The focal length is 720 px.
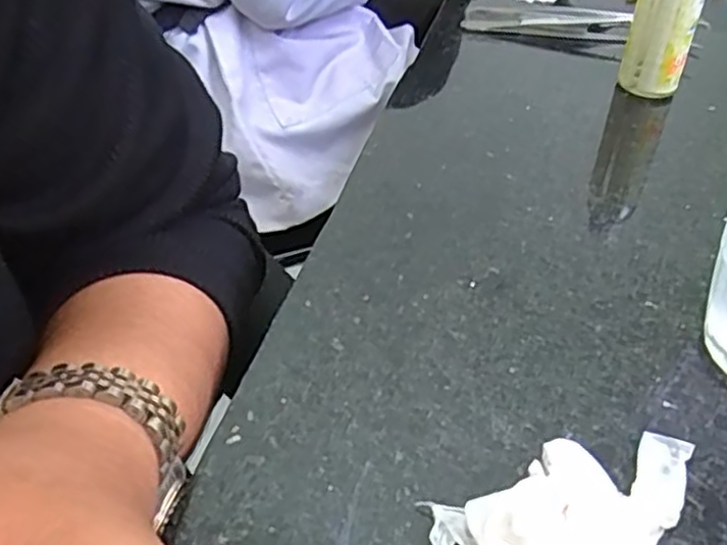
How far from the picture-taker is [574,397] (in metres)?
0.215

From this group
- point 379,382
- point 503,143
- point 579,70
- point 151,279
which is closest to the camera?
point 379,382

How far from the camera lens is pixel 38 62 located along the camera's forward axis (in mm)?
199

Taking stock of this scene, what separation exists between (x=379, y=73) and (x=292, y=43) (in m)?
0.098

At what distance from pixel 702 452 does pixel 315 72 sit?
2.203 ft

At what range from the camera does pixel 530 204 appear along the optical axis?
0.290 metres

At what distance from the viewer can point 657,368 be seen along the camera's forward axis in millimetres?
224

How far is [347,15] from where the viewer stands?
80.8 cm

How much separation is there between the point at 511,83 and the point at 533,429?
0.793 feet

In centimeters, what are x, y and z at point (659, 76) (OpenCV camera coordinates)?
(15.4, -10.3, 35.9)

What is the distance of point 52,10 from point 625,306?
0.646 feet

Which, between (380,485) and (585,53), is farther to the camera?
(585,53)

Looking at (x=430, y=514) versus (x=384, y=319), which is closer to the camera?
(x=430, y=514)

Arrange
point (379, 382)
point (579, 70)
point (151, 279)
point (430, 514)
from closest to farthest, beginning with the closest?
point (430, 514), point (379, 382), point (151, 279), point (579, 70)

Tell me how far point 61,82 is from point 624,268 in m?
0.194

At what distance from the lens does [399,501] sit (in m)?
0.189

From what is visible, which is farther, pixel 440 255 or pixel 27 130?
pixel 440 255

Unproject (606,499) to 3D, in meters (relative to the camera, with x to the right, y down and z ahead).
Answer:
(0.063, 0.059, 0.180)

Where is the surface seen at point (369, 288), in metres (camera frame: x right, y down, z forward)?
(0.003, 0.005, 0.252)

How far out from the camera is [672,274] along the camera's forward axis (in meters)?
0.258

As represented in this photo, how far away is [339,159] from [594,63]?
413mm

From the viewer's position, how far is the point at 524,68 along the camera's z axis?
16.21 inches

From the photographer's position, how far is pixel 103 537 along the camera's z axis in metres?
0.116
